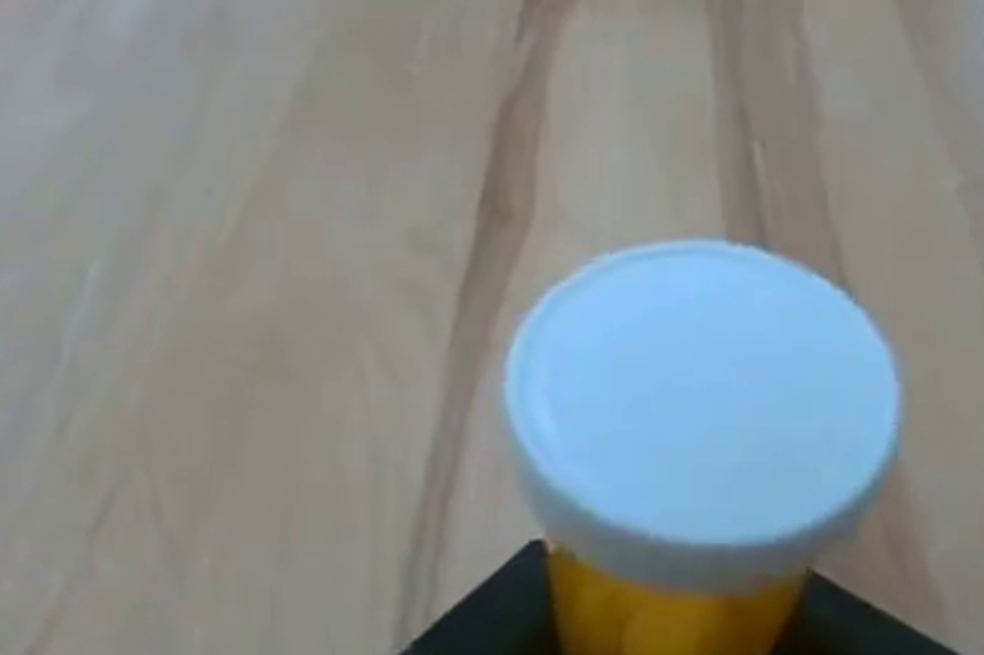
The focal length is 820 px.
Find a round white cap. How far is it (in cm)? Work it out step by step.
Position in the image: (701, 390)
Edge pixels: (509, 416), (899, 416)
Size in pixels = 899 − 509 = 390 px
Physical size ≈ 2.6 cm
Depth = focal length × physical size / size in pixels = 820 × 2.6 / 390 = 5.5 cm
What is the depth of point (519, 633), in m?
0.078
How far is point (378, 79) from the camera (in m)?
0.175
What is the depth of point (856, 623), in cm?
7.9
